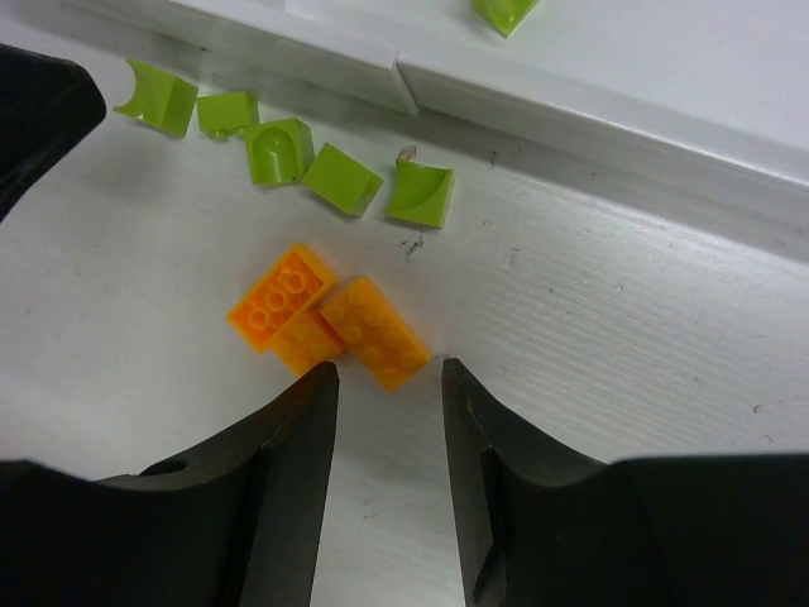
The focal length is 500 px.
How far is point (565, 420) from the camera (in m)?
0.149
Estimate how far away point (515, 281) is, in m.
0.146
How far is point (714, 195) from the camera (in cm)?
13.3
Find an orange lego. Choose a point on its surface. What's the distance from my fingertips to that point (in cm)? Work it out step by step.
Where the fingertips would meet: pixel (389, 372), depth ≈ 14.9 cm
Orange lego: pixel (360, 315), depth ≈ 14.5 cm
Forward = object depth - fingertip depth = 14.5 - 14.9 = -0.4 cm
Right of the fingertips ≈ -0.8 cm
Down from the fingertips ≈ -1.7 cm
Distance = sqrt(forward^2 + right^2 + down^2) = sqrt((-0.4)^2 + (-0.8)^2 + (-1.7)^2) = 1.9 cm
